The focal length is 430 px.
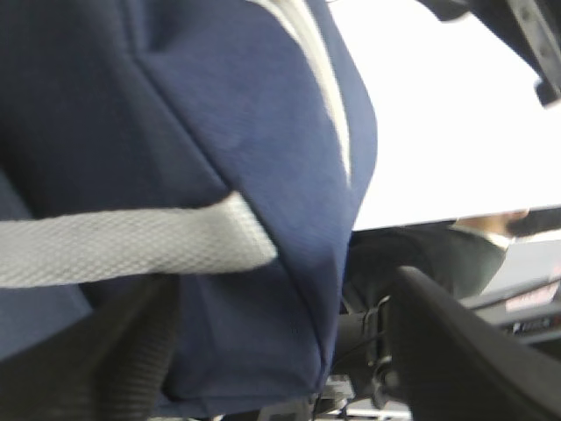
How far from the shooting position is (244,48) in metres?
0.106

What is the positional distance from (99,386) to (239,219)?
0.044m

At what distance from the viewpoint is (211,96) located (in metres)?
0.101

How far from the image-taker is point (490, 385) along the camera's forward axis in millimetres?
77

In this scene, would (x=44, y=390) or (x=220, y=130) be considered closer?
(x=44, y=390)

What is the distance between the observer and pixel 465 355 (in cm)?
8.6

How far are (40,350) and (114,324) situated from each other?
15 millimetres

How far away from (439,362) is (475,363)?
1.7 cm

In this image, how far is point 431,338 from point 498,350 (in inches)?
0.95

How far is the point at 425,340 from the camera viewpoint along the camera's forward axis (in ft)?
0.345

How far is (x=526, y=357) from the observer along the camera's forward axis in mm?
76

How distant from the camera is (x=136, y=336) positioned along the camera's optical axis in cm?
9.8

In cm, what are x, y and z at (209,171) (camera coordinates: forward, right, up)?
(10.1, -1.7, 0.6)

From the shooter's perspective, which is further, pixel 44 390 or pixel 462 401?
pixel 462 401

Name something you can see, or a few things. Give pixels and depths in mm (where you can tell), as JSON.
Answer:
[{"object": "grey webbing handle", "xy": [132, 241], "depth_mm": 102}, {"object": "bag", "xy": [246, 132]}]

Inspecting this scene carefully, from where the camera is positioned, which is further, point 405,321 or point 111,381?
point 405,321

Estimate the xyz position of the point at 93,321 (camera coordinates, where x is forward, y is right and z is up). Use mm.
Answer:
(83, -36, -24)

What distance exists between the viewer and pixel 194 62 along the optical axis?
0.100m
